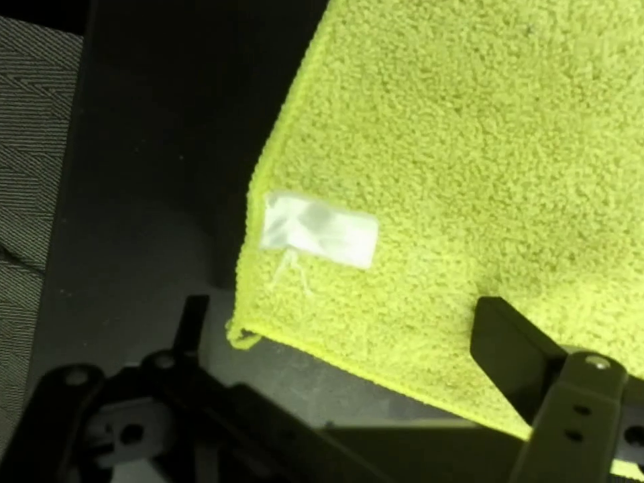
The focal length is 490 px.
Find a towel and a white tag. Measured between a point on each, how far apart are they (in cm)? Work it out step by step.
Towel: pixel (456, 168), depth ≈ 15.3 cm
White tag: pixel (319, 230), depth ≈ 16.4 cm
Offset in the image plane ≈ 4.5 cm
Depth offset = 16.4 - 15.3 = 1.1 cm
Distance = sqrt(offset in the image plane^2 + depth offset^2) = sqrt(4.5^2 + 1.1^2) = 4.6 cm
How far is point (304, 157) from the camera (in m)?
0.158
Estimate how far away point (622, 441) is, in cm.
11.3
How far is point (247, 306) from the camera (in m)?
0.175
